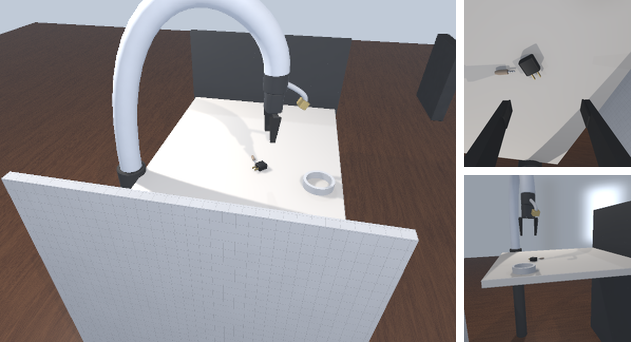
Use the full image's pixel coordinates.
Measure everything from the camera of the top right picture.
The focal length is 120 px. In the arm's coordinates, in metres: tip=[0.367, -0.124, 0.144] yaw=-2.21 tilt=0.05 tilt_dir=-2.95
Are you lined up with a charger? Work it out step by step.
Charger: pixel (529, 65)
Spot straight below the gripper: (543, 55)
Offset right in the picture ≈ -0.024 m
Offset up in the picture ≈ -0.011 m
Picture right, in the arm's axes = (cos(yaw), sin(yaw)) = (cos(-2.21), sin(-2.21)) = (-0.597, -0.803)
Picture up, in the arm's axes = (-sin(yaw), cos(yaw)) = (0.803, -0.597)
Move = offset right × picture right + offset up × picture up = -0.024 × (-0.597, -0.803) + (-0.011) × (0.803, -0.597) = (0.005, 0.026) m
Goal = tip + move = (0.367, -0.124) + (0.005, 0.026) = (0.372, -0.098) m
Length of the move = √(0.005² + 0.026²) = 0.026 m
Lined up (within 0.02 m)? 0.026 ≥ 0.02, so no
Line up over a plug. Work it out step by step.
Plug: pixel (503, 72)
Spot straight below the gripper: (543, 55)
Offset right in the picture ≈ -0.077 m
Offset up in the picture ≈ -0.027 m
Picture right, in the arm's axes = (cos(yaw), sin(yaw)) = (cos(-2.21), sin(-2.21)) = (-0.597, -0.803)
Picture up, in the arm's axes = (-sin(yaw), cos(yaw)) = (0.803, -0.597)
Move = offset right × picture right + offset up × picture up = -0.077 × (-0.597, -0.803) + (-0.027) × (0.803, -0.597) = (0.024, 0.078) m
Goal = tip + move = (0.367, -0.124) + (0.024, 0.078) = (0.391, -0.046) m
Length of the move = √(0.024² + 0.078²) = 0.082 m
Lined up to begin with (within 0.02 m)? 0.082 ≥ 0.02, so no
